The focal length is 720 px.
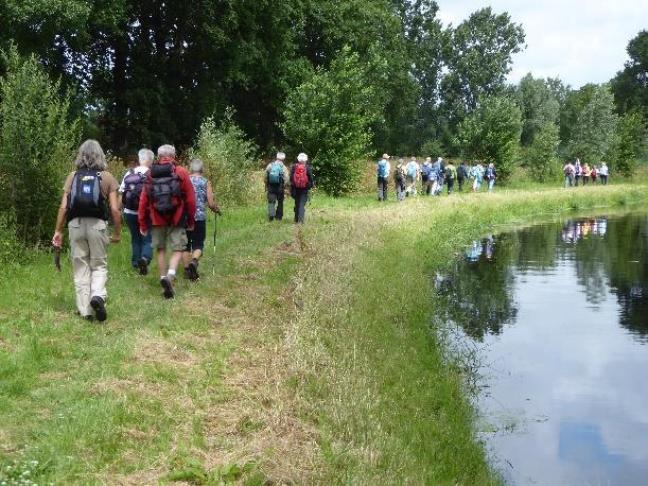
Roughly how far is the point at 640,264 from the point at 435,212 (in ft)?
23.9

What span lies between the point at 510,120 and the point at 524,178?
37.6ft

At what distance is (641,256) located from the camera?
68.3ft

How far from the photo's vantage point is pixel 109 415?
5.43m

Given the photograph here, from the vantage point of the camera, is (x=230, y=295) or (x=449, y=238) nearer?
(x=230, y=295)

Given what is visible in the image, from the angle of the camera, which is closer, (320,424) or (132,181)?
(320,424)

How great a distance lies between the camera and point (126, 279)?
11.0 m

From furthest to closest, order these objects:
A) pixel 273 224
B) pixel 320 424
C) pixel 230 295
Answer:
pixel 273 224, pixel 230 295, pixel 320 424

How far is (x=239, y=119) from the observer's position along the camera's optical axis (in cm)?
4247

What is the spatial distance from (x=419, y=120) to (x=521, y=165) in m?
17.6

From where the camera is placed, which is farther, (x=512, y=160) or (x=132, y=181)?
(x=512, y=160)

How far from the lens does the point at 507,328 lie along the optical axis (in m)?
12.4

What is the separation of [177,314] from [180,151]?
25457 millimetres

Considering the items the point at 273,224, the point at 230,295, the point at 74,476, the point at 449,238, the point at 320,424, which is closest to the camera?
the point at 74,476

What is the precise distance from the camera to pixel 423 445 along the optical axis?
6262mm

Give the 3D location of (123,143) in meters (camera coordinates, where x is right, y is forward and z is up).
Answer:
(-8.72, 31.20, 4.32)

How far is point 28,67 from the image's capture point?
13.0 meters

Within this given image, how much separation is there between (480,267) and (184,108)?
19.0 m

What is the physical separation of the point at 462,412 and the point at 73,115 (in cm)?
2068

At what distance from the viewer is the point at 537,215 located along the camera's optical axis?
3378cm

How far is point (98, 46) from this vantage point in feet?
97.0

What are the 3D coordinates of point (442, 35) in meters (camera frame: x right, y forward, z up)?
(12.27, 74.06, 21.42)

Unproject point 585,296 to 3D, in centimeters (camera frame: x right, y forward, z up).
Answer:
(558, 1527, -114)
